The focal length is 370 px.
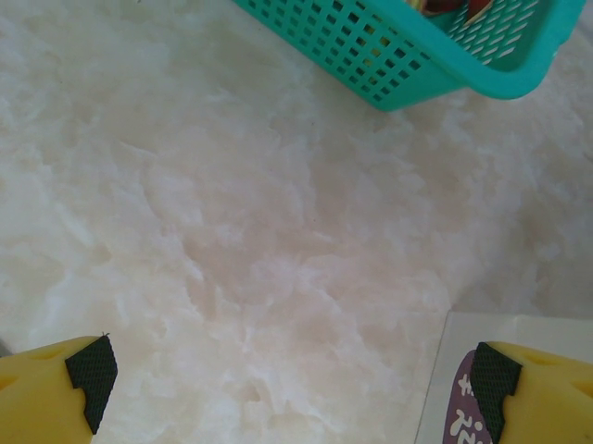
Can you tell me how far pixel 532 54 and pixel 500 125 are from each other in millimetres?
138

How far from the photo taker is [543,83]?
0.331 m

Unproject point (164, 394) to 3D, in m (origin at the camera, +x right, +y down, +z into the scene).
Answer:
(-0.071, 0.096, 0.205)

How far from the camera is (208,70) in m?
0.248

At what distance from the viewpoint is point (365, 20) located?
0.193 m

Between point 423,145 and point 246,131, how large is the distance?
0.138 m

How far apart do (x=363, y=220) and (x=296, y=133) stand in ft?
0.255

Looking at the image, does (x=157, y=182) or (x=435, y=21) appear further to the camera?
(x=435, y=21)

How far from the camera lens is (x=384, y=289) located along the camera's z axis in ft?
0.829

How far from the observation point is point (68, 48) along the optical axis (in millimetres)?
226

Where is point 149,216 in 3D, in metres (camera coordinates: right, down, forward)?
(-0.085, -0.005, 0.221)

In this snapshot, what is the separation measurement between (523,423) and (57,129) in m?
0.255

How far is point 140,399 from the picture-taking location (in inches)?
7.94

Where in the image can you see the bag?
(463, 388)

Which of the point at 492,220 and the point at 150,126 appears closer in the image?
the point at 150,126

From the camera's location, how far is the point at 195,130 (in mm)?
238

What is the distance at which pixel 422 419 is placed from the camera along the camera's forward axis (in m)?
0.242

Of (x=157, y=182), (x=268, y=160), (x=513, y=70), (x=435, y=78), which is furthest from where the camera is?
(x=268, y=160)
